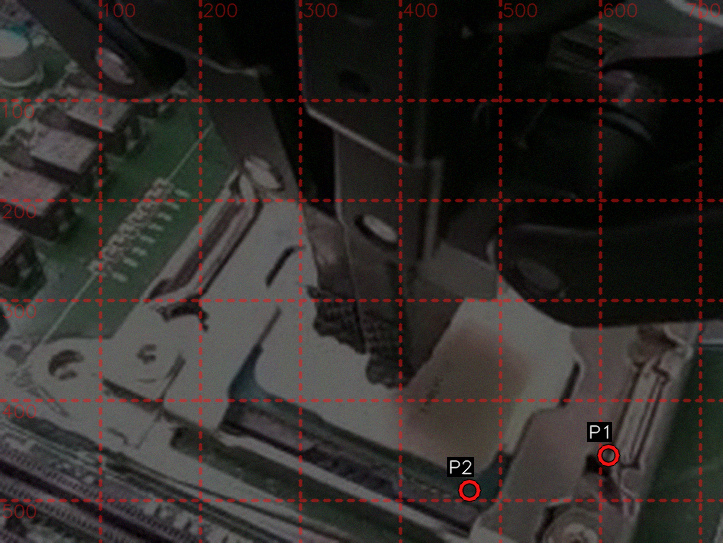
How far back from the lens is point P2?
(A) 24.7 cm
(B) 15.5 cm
(B) 15.5 cm
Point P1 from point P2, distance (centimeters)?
2.2 cm
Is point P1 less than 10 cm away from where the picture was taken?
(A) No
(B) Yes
(A) No
